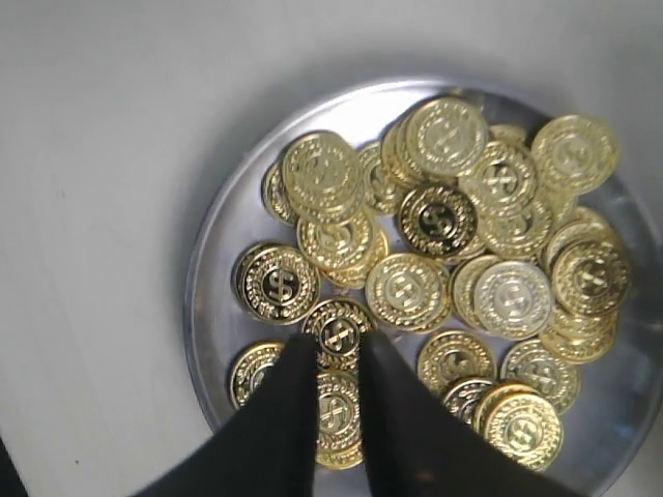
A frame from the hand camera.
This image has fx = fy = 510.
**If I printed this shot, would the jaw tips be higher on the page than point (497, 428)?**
Yes

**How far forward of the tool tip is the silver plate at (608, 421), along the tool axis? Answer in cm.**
7.3 cm

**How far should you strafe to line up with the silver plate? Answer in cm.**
11.7 cm right

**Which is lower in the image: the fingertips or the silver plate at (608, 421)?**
The silver plate at (608, 421)

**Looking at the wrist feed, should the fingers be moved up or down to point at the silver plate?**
Down

